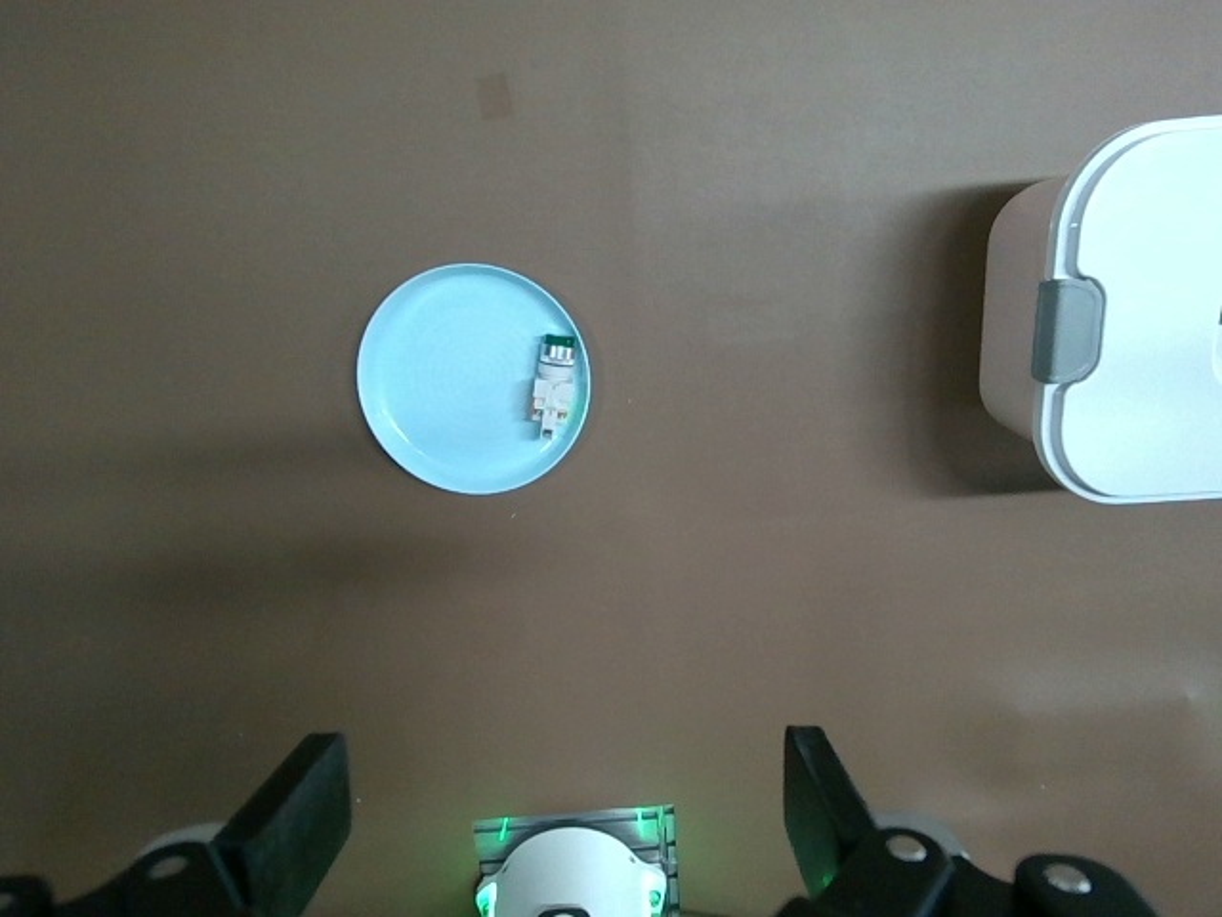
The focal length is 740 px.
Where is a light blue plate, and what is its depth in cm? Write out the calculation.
Position in the image: (447, 362)
Opposite edges: (358, 379), (589, 379)
Size in the image = 589 − 358 = 231 px
Physical size ≈ 18.4 cm
Distance from the camera = focal length × physical size ÷ size in the image = 740 × 18.4 ÷ 231 = 58.9 cm
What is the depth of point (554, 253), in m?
0.580
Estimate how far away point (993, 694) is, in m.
0.699
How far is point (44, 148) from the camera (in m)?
0.546
